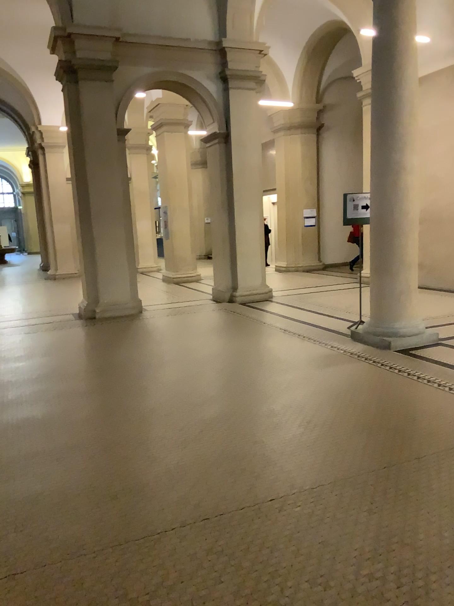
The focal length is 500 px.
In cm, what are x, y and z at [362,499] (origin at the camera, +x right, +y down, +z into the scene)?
(74, 110, 272)

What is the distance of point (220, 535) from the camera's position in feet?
8.13

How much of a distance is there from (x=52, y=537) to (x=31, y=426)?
1.57 meters

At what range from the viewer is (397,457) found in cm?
318

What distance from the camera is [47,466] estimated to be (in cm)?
330

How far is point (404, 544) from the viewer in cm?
234

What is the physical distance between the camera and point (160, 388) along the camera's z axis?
467 centimetres

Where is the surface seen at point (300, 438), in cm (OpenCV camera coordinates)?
(52, 99, 352)

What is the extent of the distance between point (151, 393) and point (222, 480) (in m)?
1.71

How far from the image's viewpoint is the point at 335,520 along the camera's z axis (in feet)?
8.36

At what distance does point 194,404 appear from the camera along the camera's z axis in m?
4.24

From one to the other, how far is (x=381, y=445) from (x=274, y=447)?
2.32 feet

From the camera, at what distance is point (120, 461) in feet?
10.8

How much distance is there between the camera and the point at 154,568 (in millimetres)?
2262

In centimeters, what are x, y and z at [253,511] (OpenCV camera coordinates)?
(14, 114, 266)
